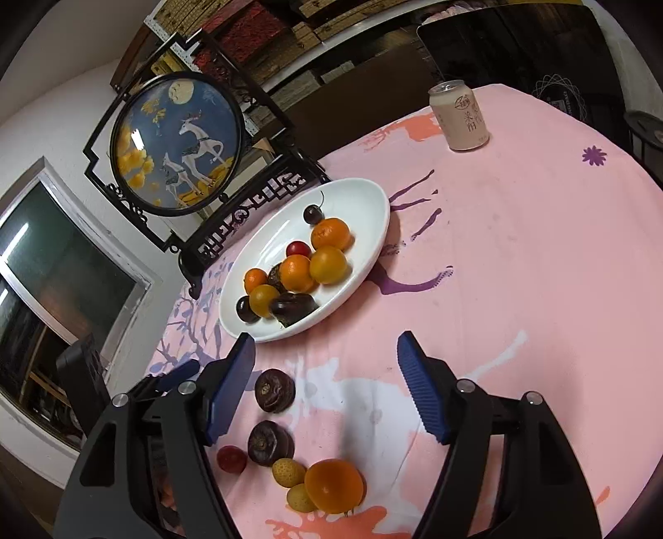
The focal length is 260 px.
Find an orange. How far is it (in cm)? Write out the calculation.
Location: (332, 231)
Edge pixels: (311, 233), (350, 234)
Apparent span = sqrt((350 - 311)**2 + (234 - 233)**2) = 39 px
Actual span ~ 4.2 cm
Distance from the camera = focal length * actual span / apparent span = 260 * 4.2 / 39 = 28.0 cm
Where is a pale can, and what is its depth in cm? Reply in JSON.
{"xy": [454, 105], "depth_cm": 23.3}
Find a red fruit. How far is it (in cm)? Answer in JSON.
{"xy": [231, 459], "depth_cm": 16.7}
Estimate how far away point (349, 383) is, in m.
0.18
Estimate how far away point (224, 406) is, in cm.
7.6
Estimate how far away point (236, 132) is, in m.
0.41
